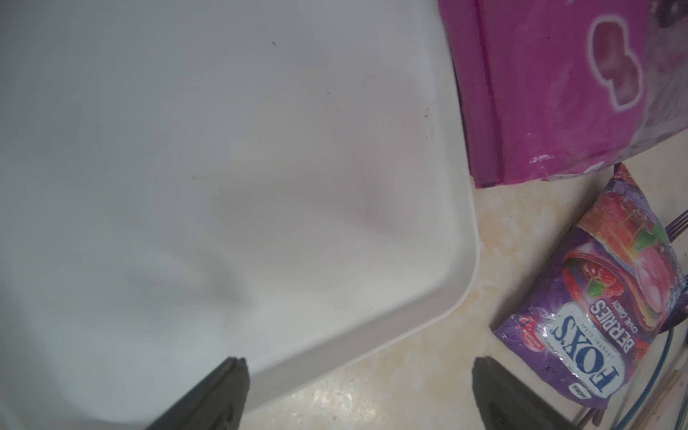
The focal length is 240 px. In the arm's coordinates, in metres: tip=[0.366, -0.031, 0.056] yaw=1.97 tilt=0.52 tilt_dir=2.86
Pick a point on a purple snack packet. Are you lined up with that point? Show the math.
Purple snack packet: at (581, 330)
Spot straight below the gripper: (325, 315)
Error right in the image ≈ 0.180 m
Error up in the image ≈ -0.026 m
Image right, in the arm's axes = (cos(yaw), sin(yaw)) = (cos(1.97), sin(1.97)) = (-0.389, 0.921)
Image up, in the arm's axes = (-sin(yaw), cos(yaw)) = (-0.921, -0.389)
Move = error right × image right + error up × image up = 0.180 × (-0.389, 0.921) + (-0.026) × (-0.921, -0.389) = (-0.046, 0.176) m
Goal = tip + move = (0.366, -0.031) + (-0.046, 0.176) = (0.320, 0.145) m
Distance to move = √((-0.046)² + 0.176²) = 0.182 m
Lined up (within 0.02 m)? 0.182 ≥ 0.02, so no
